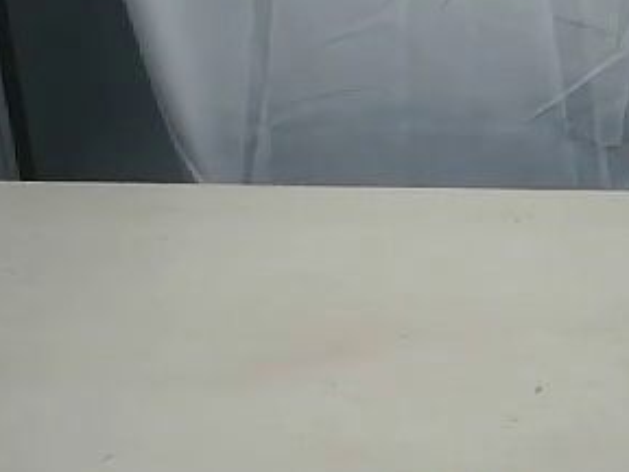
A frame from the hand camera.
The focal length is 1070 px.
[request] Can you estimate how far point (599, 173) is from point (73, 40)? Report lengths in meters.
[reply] 0.54m
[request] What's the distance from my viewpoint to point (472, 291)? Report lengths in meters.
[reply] 0.58m
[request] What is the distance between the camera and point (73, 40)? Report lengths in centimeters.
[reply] 107cm
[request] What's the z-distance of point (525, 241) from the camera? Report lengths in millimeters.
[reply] 643mm
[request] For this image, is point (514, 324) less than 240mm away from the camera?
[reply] no
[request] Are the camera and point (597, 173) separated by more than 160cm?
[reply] no
